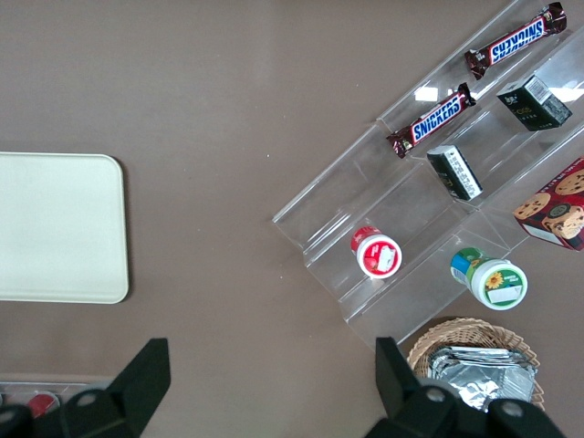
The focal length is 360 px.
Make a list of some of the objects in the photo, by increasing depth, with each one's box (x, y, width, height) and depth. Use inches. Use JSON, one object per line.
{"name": "white green jar", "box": [451, 247, 76, 63], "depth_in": 14.8}
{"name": "red white jar", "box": [351, 226, 51, 52], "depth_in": 16.1}
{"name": "small black box", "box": [427, 145, 55, 56], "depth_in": 17.3}
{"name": "chocolate candy bar", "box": [387, 83, 88, 75], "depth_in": 20.3}
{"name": "clear plastic tray", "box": [274, 0, 310, 347], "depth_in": 23.5}
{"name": "wicker basket", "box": [408, 318, 136, 93], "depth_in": 24.3}

